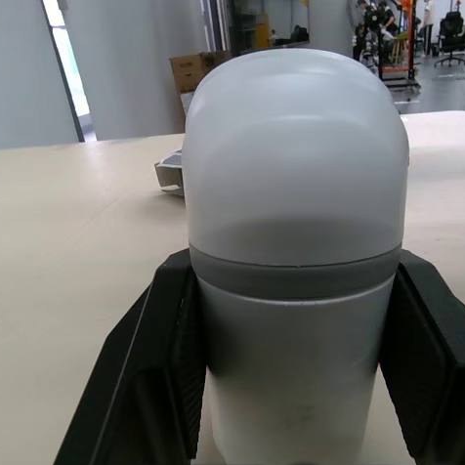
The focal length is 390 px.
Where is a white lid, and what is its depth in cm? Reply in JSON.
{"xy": [296, 146], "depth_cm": 6.1}
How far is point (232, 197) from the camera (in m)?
0.063
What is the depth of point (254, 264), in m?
0.064
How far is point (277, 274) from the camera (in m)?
0.063
